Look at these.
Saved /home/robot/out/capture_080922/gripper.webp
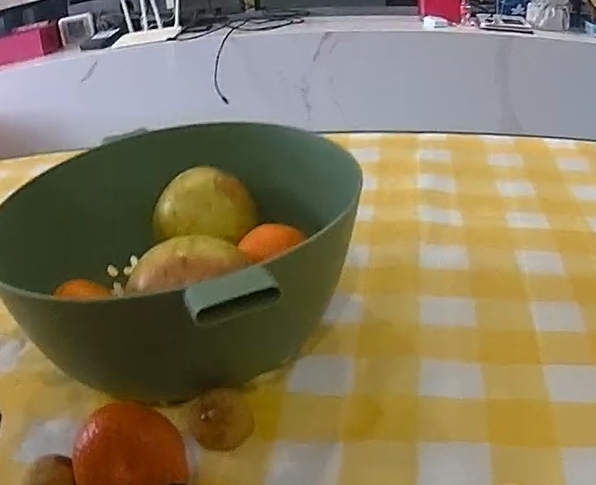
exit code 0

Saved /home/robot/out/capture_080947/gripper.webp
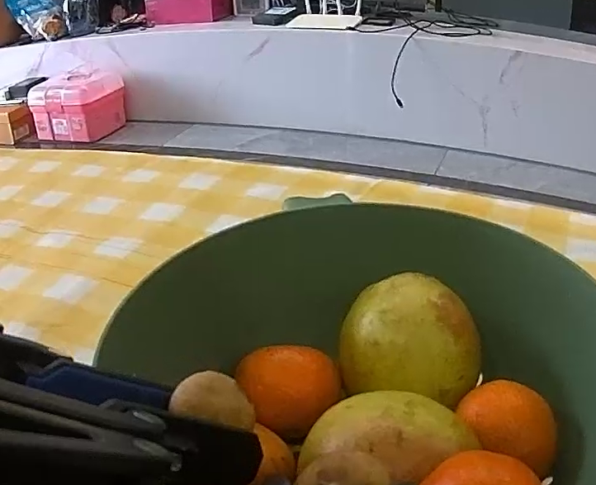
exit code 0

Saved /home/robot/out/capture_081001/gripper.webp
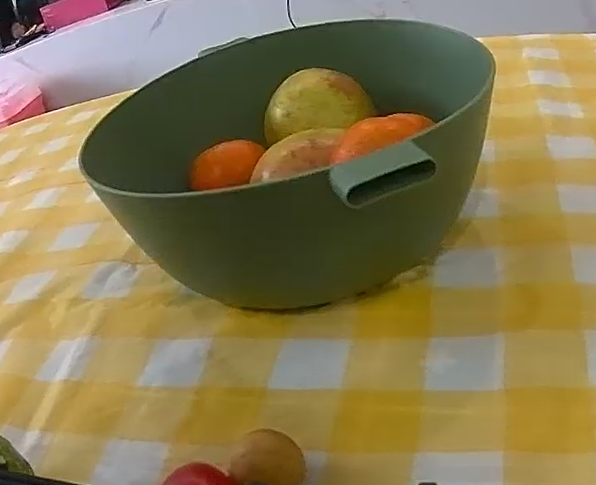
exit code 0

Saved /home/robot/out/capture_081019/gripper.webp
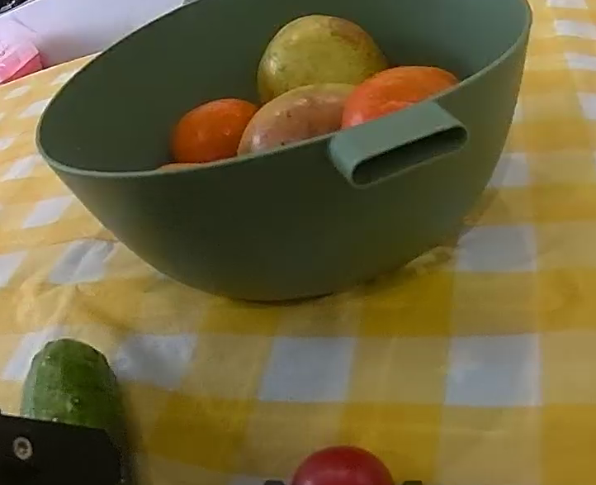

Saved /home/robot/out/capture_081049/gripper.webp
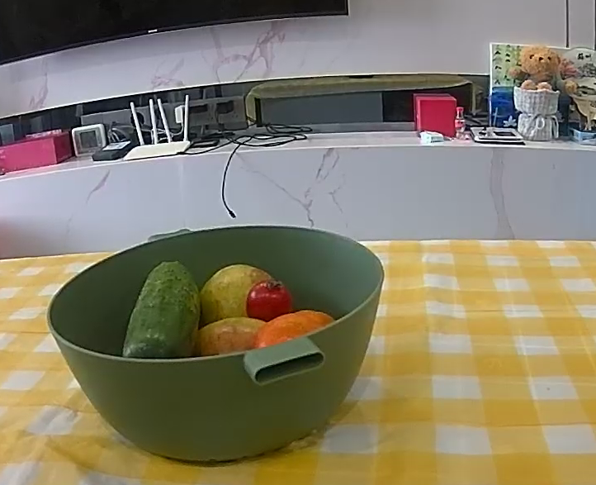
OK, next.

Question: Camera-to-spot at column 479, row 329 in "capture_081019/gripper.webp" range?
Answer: 20.0 centimeters

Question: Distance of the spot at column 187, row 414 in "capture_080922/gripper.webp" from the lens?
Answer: 27.8 centimeters

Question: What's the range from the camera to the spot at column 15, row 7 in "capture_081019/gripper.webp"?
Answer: 181.5 centimeters

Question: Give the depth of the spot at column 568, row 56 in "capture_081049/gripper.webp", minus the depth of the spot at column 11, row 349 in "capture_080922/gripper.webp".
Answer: 145.8 centimeters

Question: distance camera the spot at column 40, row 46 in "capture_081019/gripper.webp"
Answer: 188.0 centimeters

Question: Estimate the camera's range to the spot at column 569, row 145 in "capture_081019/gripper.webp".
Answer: 27.0 centimeters

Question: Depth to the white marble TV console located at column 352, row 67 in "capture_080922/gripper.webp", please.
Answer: 168.5 centimeters

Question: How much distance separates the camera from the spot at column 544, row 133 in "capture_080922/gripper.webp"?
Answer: 168.6 centimeters

